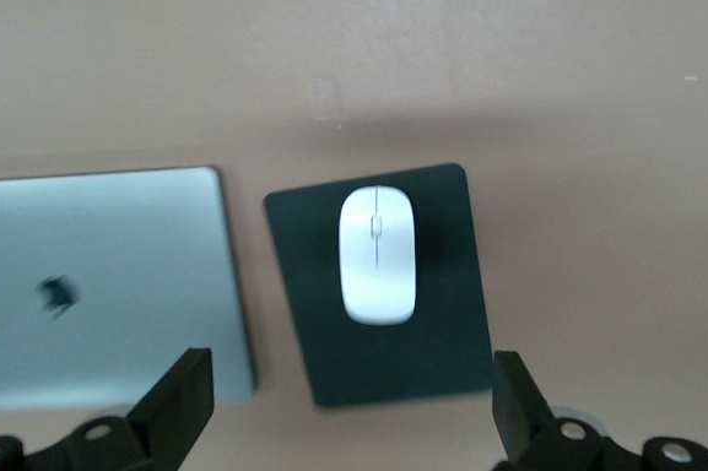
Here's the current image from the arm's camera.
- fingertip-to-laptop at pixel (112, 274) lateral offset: 21.6 cm left
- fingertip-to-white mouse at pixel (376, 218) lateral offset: 0.4 cm right
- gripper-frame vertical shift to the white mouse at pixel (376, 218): 1.7 cm up
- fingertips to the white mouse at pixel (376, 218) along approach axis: 19.7 cm
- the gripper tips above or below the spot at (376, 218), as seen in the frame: below
